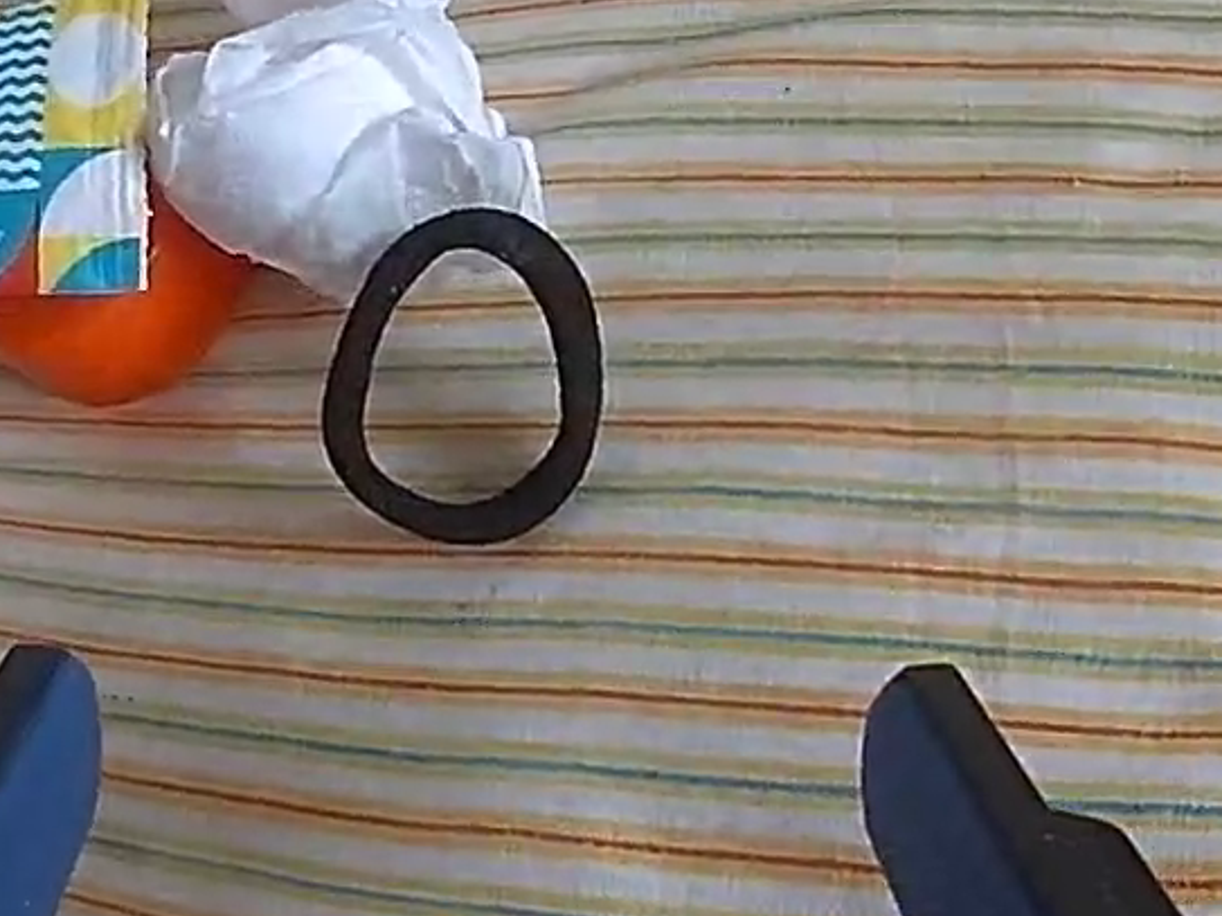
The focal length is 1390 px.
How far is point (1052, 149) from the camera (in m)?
0.177
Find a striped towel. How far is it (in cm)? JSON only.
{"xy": [1171, 14], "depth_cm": 17.9}
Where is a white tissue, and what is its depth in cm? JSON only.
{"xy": [334, 127], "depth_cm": 17.4}
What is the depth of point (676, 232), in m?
0.191
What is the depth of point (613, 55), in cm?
21.0
